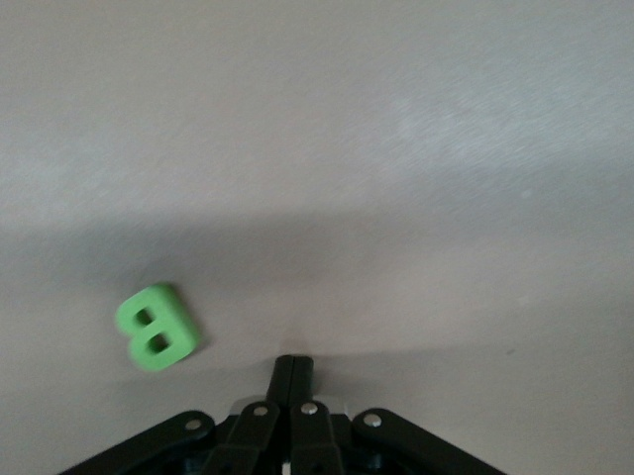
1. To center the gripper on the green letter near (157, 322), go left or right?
left
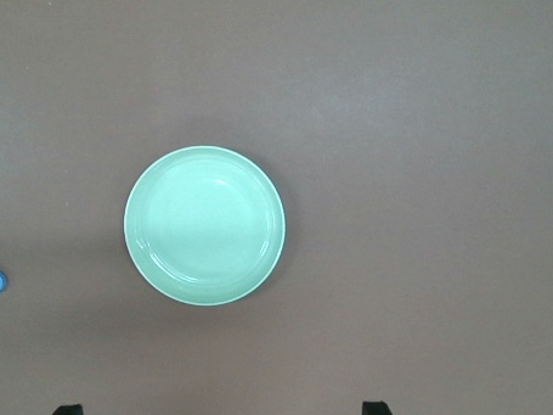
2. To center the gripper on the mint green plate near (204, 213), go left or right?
left
